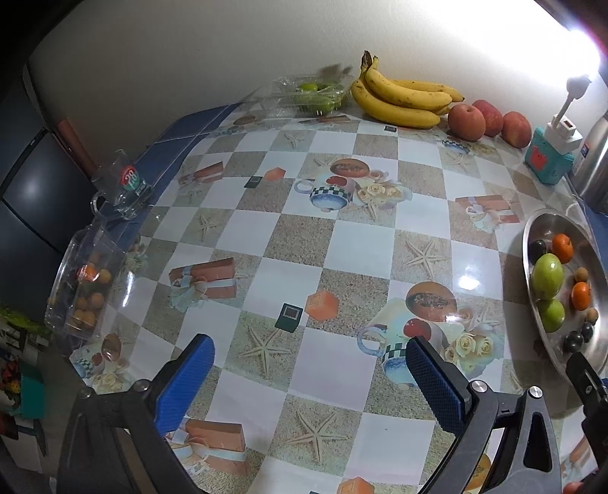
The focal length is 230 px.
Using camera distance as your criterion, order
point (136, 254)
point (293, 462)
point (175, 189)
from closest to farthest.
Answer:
point (293, 462)
point (136, 254)
point (175, 189)

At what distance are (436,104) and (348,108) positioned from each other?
17.6cm

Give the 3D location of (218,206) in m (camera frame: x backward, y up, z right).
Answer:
(-0.302, 0.086, -0.125)

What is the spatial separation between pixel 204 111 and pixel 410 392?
2.546ft

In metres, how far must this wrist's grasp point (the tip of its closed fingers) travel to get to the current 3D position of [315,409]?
0.09

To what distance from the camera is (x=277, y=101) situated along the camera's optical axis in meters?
0.38

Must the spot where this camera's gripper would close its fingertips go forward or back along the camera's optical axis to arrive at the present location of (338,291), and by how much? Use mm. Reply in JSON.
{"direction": "forward", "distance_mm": 87}

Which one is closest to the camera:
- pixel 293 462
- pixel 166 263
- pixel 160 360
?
pixel 293 462

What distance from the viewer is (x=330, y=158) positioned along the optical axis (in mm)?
310

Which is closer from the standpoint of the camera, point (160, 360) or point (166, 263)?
point (160, 360)

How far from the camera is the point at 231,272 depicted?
24.6cm

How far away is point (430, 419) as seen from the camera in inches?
5.80

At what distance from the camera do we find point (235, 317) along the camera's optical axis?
0.22m

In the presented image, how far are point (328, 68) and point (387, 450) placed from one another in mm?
647

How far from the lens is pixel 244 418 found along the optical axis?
17.2 cm

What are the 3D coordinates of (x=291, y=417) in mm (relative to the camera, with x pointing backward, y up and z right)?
(-169, -127, -14)

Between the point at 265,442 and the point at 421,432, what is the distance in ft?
0.44

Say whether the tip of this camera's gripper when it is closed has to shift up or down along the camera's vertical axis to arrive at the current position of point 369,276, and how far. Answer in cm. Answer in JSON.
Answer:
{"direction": "up", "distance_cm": 2.6}

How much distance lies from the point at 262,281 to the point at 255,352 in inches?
2.81

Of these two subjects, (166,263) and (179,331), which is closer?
(179,331)

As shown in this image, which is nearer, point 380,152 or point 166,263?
point 166,263

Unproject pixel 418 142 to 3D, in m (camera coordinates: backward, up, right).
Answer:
(-0.303, 0.200, 0.175)

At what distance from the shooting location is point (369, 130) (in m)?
0.33

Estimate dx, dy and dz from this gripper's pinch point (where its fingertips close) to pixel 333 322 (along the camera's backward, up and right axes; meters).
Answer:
(-0.073, -0.014, 0.023)

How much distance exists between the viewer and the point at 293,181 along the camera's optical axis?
297 mm

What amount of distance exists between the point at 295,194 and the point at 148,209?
274mm

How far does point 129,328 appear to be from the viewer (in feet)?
0.76
